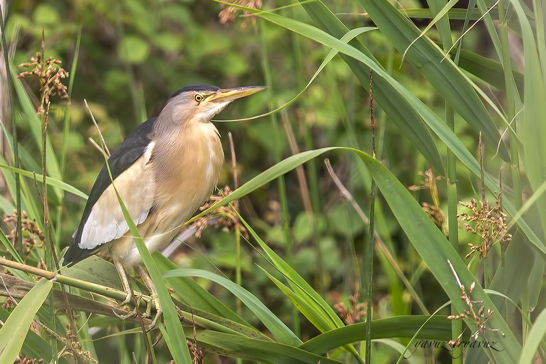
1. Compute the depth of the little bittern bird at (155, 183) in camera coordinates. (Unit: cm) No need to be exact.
Estimated at 84 centimeters.
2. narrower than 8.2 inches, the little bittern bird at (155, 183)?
yes
